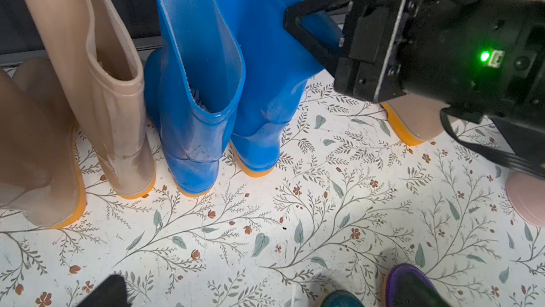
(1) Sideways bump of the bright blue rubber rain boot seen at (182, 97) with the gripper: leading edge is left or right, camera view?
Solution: left
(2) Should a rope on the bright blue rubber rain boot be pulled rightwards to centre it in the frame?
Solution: yes
